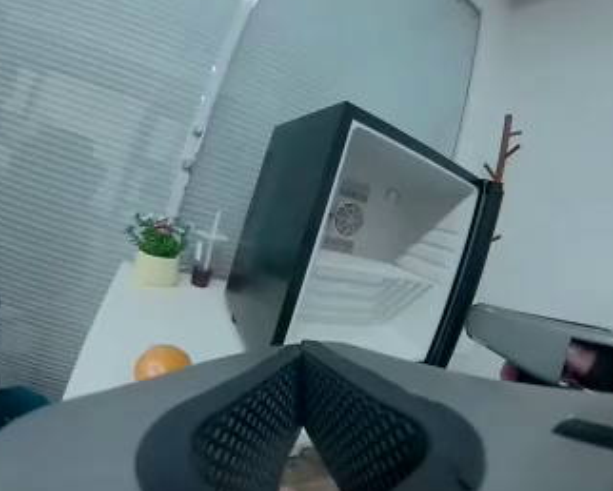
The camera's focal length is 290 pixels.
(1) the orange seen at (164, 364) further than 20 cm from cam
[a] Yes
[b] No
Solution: a
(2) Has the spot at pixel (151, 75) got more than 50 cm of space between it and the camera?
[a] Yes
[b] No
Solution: a
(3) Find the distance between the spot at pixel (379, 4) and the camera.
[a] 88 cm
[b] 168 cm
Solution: a
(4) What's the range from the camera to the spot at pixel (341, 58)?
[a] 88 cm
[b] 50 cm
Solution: a
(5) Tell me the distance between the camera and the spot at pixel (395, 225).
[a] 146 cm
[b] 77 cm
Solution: b
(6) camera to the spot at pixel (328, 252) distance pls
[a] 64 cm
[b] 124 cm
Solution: a
